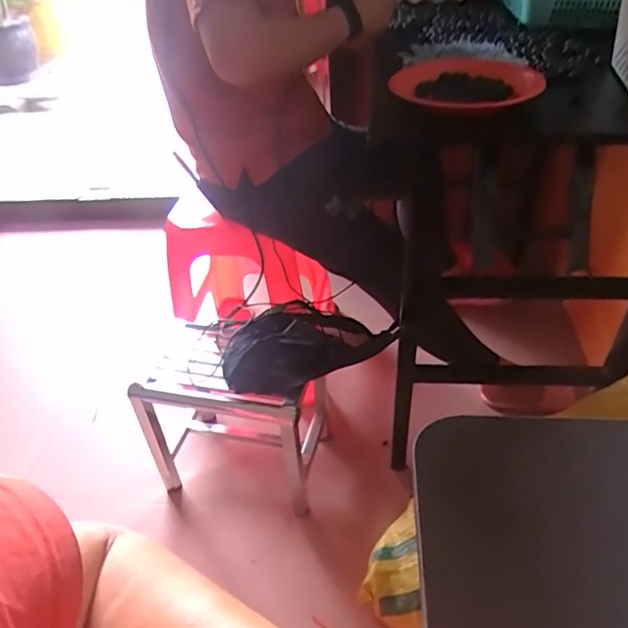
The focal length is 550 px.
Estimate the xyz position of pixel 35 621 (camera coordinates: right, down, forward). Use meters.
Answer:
(-0.108, 0.119, 0.210)

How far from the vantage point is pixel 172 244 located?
1.248 m

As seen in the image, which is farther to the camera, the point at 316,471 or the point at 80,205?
the point at 80,205

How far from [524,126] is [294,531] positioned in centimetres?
83.9

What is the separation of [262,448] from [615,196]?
89.4 cm

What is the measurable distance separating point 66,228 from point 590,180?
200.0 centimetres

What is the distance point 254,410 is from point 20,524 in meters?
0.756

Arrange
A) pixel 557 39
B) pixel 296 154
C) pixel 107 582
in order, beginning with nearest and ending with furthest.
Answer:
pixel 107 582 < pixel 557 39 < pixel 296 154

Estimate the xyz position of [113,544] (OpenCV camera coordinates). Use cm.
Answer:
(-11.5, 13.3, 31.3)

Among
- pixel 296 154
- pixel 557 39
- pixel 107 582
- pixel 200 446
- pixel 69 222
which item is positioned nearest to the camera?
pixel 107 582

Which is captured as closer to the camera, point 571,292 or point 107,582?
point 107,582

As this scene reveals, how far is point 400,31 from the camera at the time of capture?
112.6cm

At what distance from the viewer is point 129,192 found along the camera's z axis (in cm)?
220.2

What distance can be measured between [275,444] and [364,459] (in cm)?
19.2

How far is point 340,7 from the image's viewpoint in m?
0.950

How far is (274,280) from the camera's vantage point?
1.303 m

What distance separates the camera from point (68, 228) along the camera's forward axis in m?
2.239

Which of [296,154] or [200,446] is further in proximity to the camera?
[200,446]

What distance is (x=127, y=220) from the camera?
2.209 meters

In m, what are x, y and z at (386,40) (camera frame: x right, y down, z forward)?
(0.143, -0.541, 1.107)

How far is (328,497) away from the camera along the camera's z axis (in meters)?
1.126

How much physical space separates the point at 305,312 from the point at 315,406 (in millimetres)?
319

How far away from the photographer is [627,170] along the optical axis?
1045 mm
